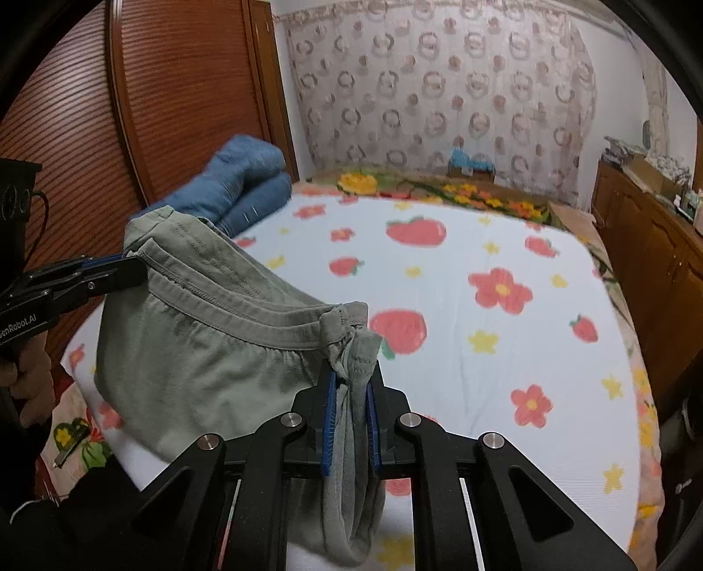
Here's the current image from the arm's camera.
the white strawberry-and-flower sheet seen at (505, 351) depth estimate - 19.5 centimeters
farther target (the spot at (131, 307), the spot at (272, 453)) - The spot at (131, 307)
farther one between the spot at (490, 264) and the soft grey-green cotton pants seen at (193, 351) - The spot at (490, 264)
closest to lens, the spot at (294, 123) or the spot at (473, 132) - The spot at (473, 132)
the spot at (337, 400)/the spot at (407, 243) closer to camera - The spot at (337, 400)
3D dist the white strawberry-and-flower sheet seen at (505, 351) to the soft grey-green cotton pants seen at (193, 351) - 21.9 centimeters
